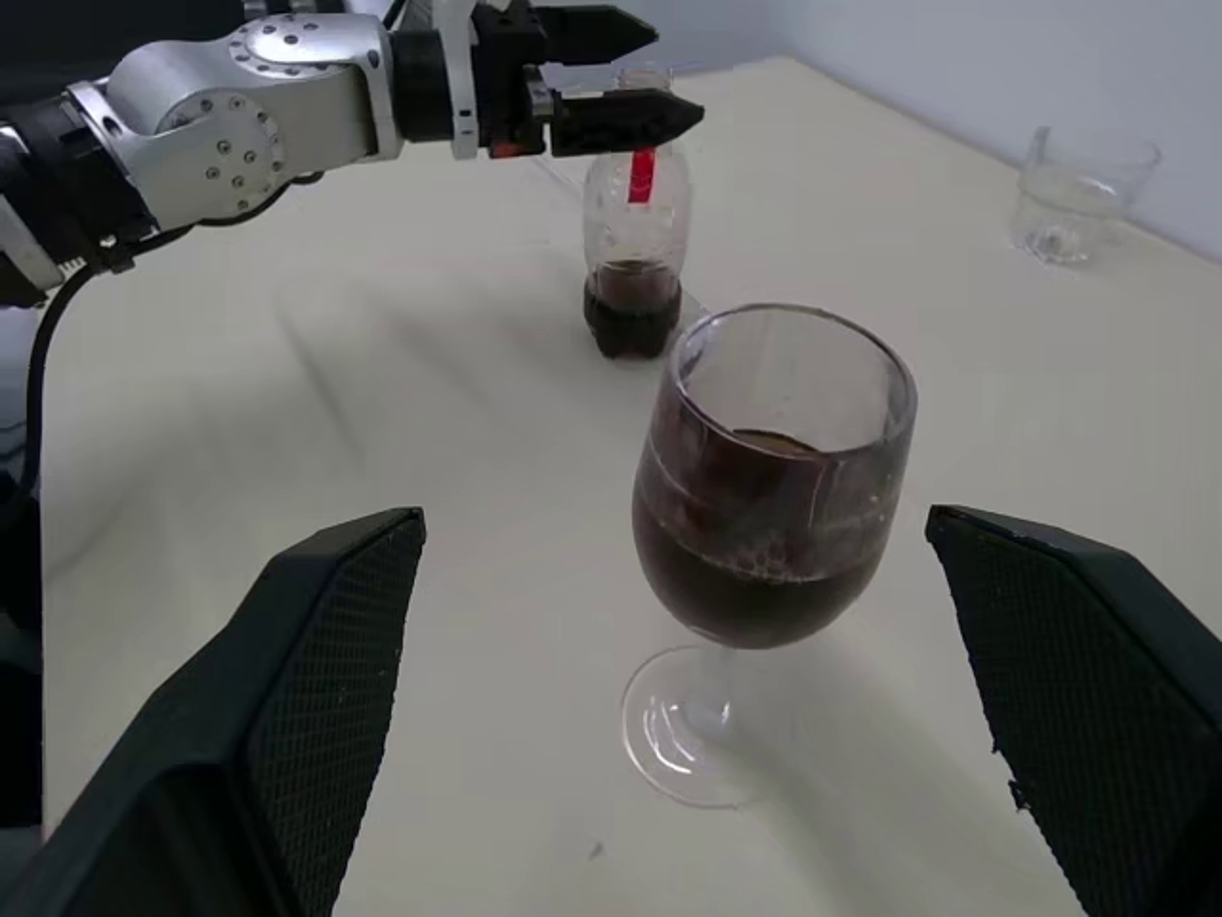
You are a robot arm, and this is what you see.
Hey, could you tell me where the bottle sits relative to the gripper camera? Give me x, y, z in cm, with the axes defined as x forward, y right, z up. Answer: (38.9, 2.1, 13.7)
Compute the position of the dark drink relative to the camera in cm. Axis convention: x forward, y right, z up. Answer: (43.2, 2.1, 9.2)
